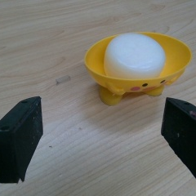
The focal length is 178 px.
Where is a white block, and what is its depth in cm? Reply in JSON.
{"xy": [134, 55], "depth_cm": 18.4}
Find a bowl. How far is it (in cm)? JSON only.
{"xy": [175, 57], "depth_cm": 21.4}
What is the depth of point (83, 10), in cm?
34.4
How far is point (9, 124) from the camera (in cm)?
6.9
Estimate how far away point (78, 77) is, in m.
0.246
